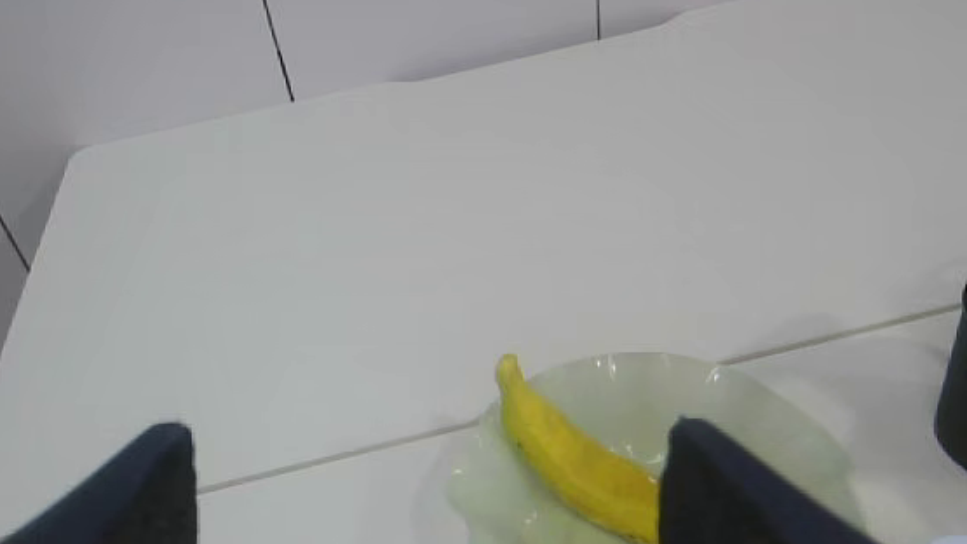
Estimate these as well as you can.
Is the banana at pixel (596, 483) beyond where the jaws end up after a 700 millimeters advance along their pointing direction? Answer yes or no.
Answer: no
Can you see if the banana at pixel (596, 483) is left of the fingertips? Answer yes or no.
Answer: no
